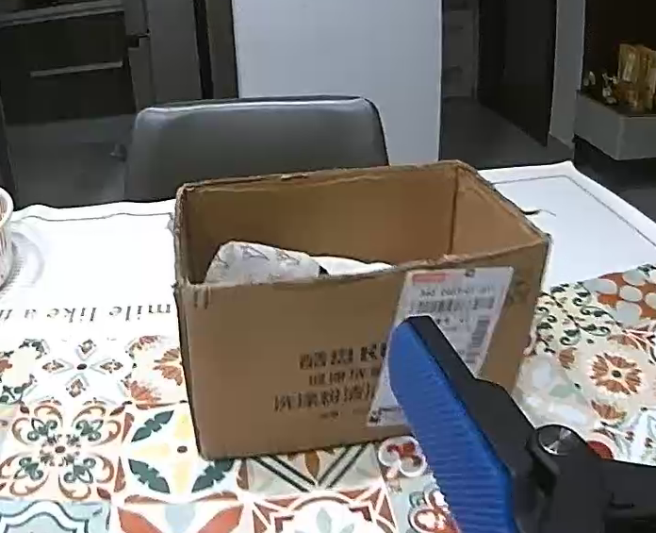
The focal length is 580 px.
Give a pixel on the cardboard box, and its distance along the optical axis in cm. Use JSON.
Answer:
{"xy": [360, 309], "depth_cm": 33.5}

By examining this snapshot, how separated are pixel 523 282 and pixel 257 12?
1.262m

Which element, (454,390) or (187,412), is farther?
(187,412)

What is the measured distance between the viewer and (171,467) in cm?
38.0

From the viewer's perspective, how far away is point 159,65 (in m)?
1.593

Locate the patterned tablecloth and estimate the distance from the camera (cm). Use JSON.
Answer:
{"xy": [44, 470], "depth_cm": 36.3}

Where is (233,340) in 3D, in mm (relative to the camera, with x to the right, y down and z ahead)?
(-53, 43, 329)

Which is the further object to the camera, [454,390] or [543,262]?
[543,262]

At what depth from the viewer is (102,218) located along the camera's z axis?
70.5 centimetres

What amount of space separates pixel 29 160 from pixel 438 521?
9.647 feet

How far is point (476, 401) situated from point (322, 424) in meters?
0.299

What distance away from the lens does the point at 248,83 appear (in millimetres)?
1481

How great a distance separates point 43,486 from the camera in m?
0.349

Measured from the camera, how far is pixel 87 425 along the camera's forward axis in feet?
1.329

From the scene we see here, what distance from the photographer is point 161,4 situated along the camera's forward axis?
1478mm

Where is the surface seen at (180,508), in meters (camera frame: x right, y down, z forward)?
(-0.087, 0.162, 0.351)

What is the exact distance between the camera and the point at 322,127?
0.792 metres

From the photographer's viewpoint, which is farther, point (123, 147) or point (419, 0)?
point (123, 147)

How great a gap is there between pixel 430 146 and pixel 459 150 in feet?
4.321
